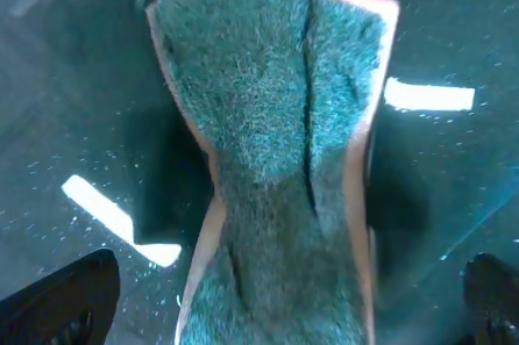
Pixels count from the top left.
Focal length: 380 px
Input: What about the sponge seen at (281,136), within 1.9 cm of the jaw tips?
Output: No
